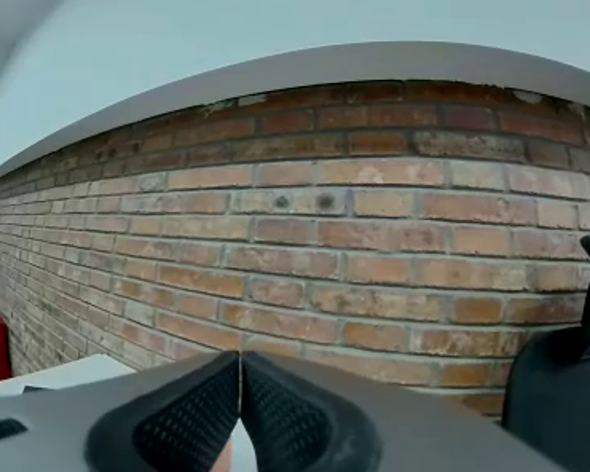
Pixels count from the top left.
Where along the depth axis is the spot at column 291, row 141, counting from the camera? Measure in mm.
467mm
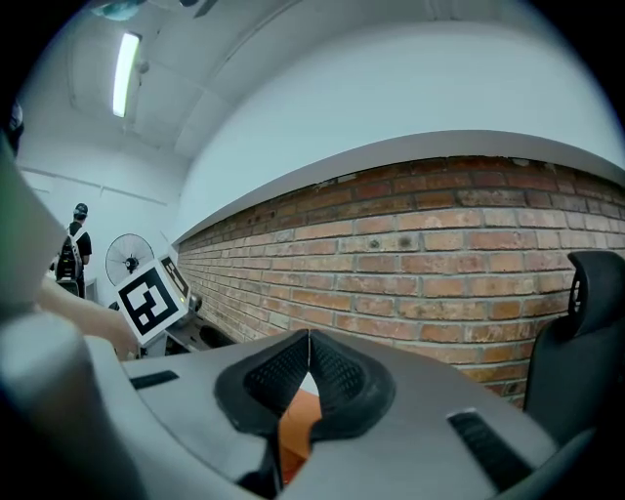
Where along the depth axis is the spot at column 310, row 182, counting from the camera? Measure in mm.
482mm
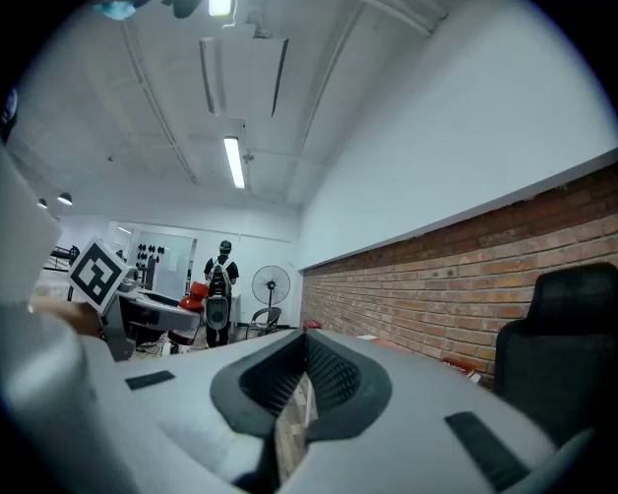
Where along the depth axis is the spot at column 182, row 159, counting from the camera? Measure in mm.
2290mm
